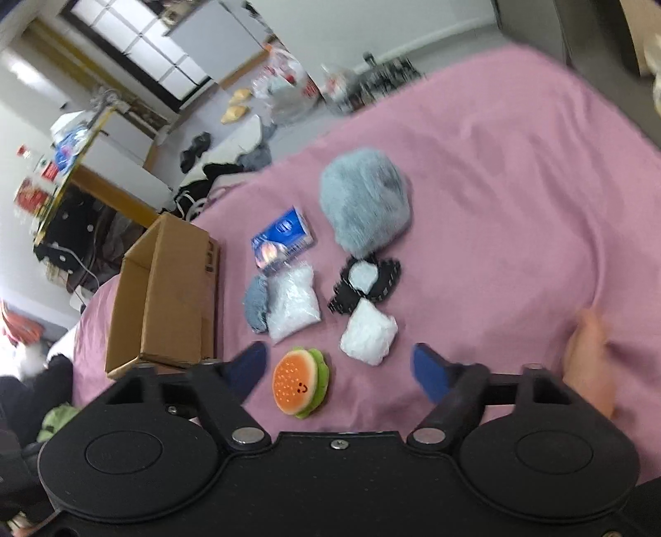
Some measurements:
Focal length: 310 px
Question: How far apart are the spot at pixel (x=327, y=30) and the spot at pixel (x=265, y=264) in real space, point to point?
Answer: roughly 44.1 in

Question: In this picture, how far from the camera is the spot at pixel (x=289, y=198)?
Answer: It's 14.9 in away.

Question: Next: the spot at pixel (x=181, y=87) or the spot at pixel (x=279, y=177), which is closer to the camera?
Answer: Looks like the spot at pixel (x=279, y=177).

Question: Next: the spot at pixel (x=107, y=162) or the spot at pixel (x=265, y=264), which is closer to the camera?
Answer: The spot at pixel (x=265, y=264) is the nearer one.

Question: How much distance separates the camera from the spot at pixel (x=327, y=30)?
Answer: It's 36.8 in away.

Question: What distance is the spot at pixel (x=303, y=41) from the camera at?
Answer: It's 37.8 in away.

